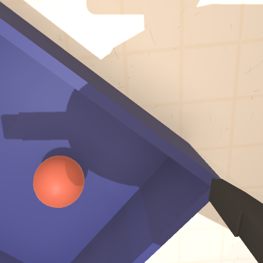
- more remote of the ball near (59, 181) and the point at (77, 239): The point at (77, 239).
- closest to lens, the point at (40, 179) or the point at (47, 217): The point at (40, 179).
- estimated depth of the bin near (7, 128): 176 millimeters.
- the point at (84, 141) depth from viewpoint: 188 millimeters.
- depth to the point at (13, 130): 177 millimeters.
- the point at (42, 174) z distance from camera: 159 millimeters.
